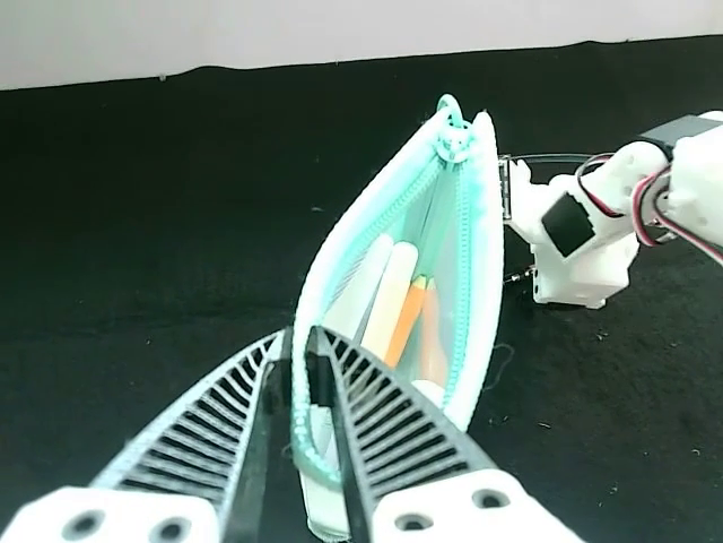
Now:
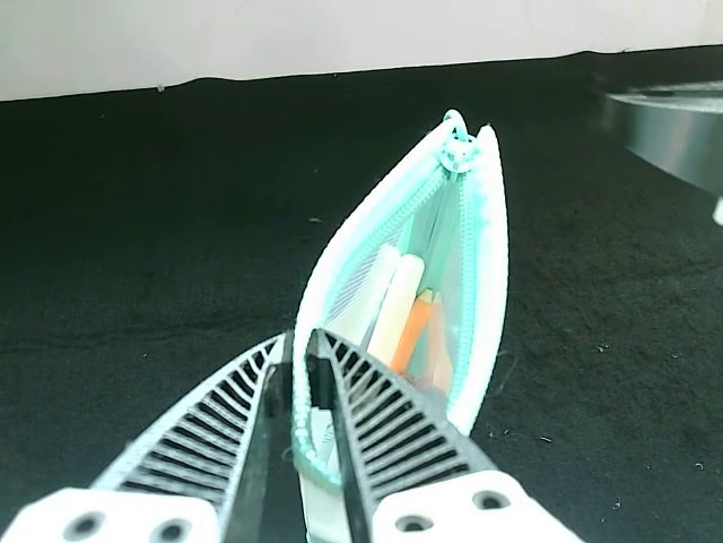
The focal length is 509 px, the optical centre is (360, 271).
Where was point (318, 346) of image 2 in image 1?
moved
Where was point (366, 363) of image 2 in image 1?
moved
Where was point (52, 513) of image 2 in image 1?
on the gripper
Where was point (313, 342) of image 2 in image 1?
moved
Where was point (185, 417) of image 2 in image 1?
on the gripper
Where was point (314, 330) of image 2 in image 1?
moved
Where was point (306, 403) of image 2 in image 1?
moved
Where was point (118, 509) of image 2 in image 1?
on the gripper
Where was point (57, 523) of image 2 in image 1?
on the gripper
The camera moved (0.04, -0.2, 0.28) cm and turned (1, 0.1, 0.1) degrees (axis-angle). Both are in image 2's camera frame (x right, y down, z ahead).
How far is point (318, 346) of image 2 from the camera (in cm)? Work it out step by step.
Match in image 1: it moved, so can't triangulate
Depth ≈ 12.6 cm
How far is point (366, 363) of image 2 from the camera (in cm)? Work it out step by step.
Match in image 1: it moved, so can't triangulate
Depth ≈ 11.7 cm
